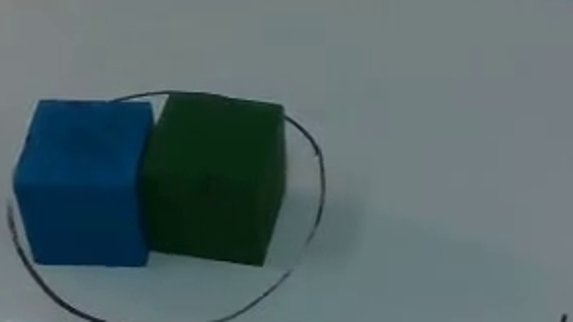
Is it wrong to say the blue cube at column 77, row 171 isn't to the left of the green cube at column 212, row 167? yes
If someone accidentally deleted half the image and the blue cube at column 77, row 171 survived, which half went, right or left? right
